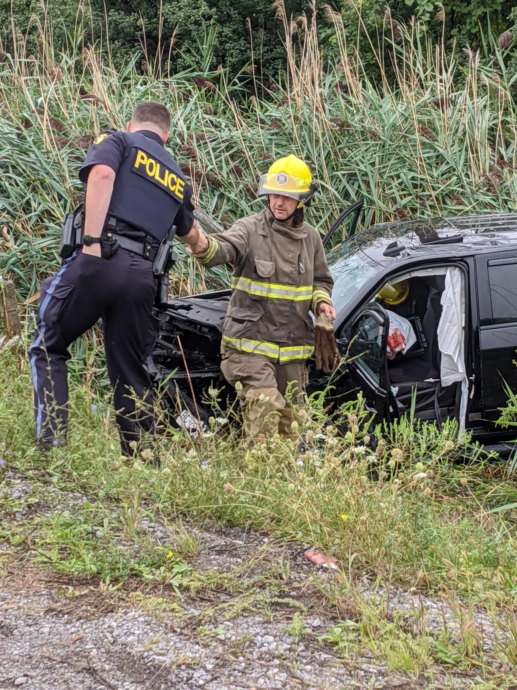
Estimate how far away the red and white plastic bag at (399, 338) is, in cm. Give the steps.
Endpoints: (390, 310), (390, 360)
Real size ≈ 33.6 cm
Size in pixels = 360 − 310 = 50 px
Focal length ≈ 740 px
Depth = focal length × real size ÷ size in pixels = 740 × 33.6 ÷ 50 = 497.3 cm
